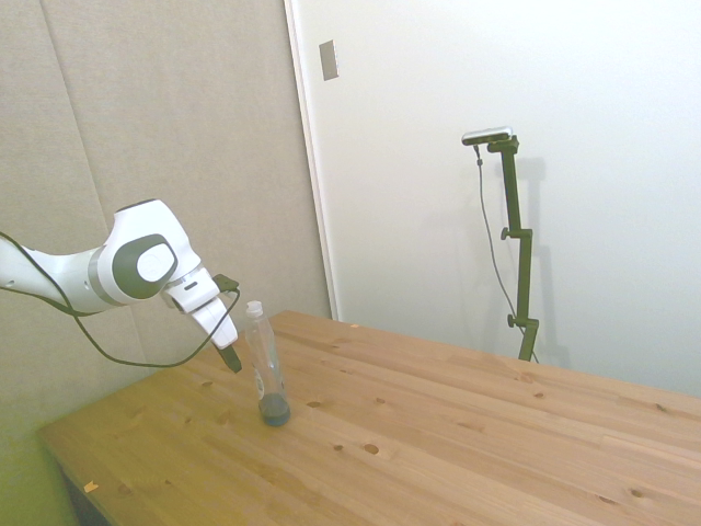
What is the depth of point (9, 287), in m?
0.567
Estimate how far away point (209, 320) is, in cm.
67.7
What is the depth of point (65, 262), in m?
0.632
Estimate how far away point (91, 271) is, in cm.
59.9
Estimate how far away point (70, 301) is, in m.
0.627
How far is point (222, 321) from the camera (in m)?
0.687
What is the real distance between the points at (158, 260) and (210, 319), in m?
0.122
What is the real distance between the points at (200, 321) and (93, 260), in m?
0.173
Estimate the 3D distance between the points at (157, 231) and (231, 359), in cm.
27.4
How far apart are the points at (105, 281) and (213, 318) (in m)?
0.161
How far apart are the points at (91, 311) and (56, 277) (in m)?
0.068
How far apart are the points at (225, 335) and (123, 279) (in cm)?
17.7
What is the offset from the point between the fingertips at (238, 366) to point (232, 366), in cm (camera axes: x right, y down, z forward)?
-0.5, -0.5, -1.9
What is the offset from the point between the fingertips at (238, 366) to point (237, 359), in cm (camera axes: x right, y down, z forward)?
0.3, -1.6, -1.8
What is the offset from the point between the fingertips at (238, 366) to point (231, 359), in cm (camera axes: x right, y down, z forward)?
-0.6, -1.8, -2.5
